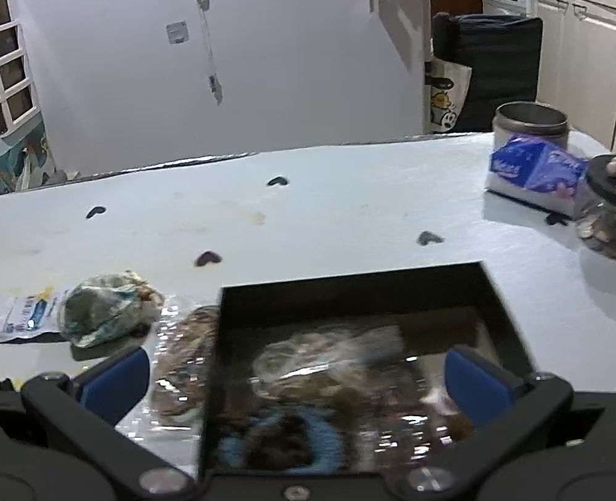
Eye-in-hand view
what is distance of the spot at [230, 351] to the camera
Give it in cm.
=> 33.3
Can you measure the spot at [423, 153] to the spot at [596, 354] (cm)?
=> 40.0
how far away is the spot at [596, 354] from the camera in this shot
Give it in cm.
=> 32.2
